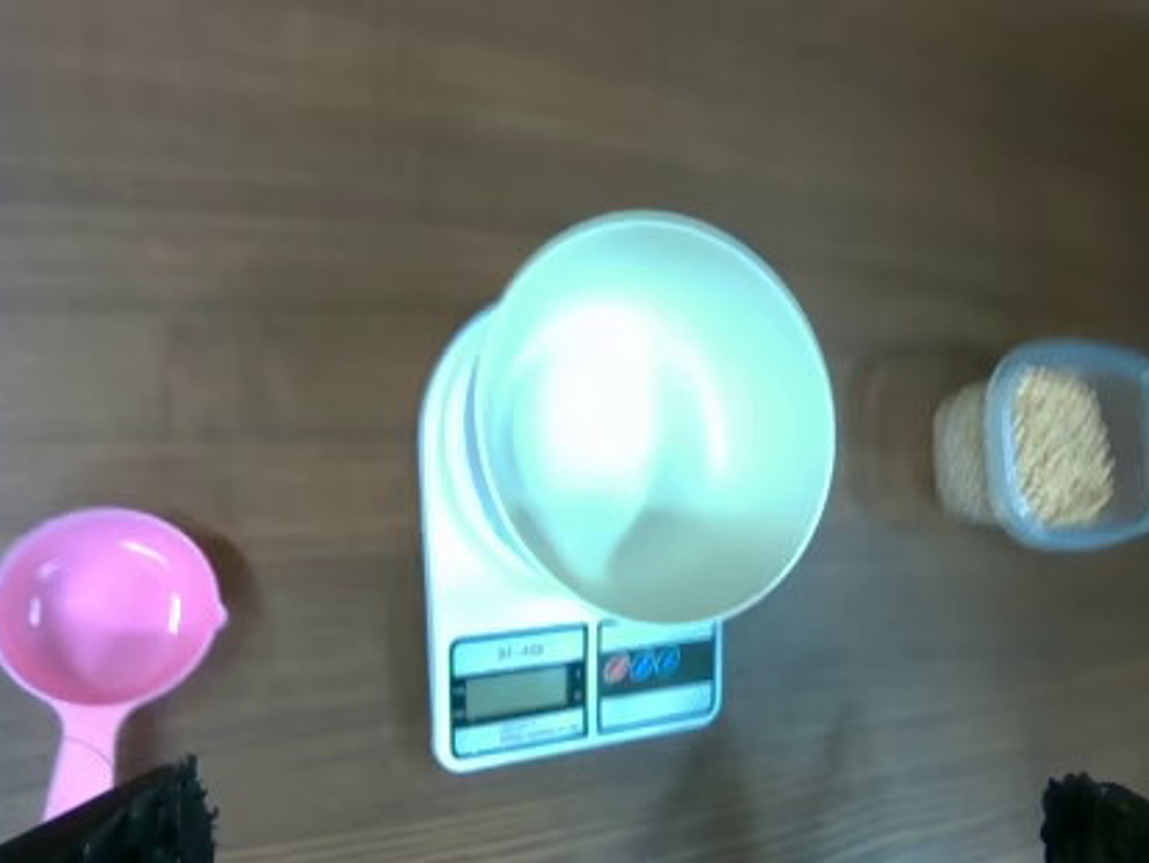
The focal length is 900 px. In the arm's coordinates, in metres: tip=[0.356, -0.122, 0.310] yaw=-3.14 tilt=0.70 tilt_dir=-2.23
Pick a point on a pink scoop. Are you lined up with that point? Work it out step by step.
Pink scoop: pixel (101, 609)
Spot straight below the gripper: (292, 631)
Gap right in the picture ≈ -0.071 m
Gap up in the picture ≈ 0.010 m
Picture right, in the arm's axes = (cos(yaw), sin(yaw)) = (cos(-3.14), sin(-3.14)) = (-1.000, -0.002)
Picture up, in the arm's axes = (-sin(yaw), cos(yaw)) = (0.002, -1.000)
Move = gap right · picture right + gap up · picture up = -0.071 · (-1.000, -0.002) + 0.010 · (0.002, -1.000) = (0.071, -0.010) m
New position = tip + move = (0.356, -0.122) + (0.071, -0.010) = (0.427, -0.132) m
Distance to move = √(0.071² + (-0.010)²) = 0.072 m
Lined up (within 0.02 m)? 0.072 ≥ 0.02, so no
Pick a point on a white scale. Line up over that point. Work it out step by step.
White scale: pixel (556, 678)
Spot straight below the gripper: (292, 631)
Gap right in the picture ≈ 0.115 m
Gap up in the picture ≈ -0.023 m
Picture right, in the arm's axes = (cos(yaw), sin(yaw)) = (cos(-3.14), sin(-3.14)) = (-1.000, -0.002)
Picture up, in the arm's axes = (-sin(yaw), cos(yaw)) = (0.002, -1.000)
Move = gap right · picture right + gap up · picture up = 0.115 · (-1.000, -0.002) + (-0.023) · (0.002, -1.000) = (-0.115, 0.023) m
New position = tip + move = (0.356, -0.122) + (-0.115, 0.023) = (0.241, -0.099) m
Distance to move = √((-0.115)² + 0.023²) = 0.117 m
Lined up already (within 0.02 m)? 0.117 ≥ 0.02, so no
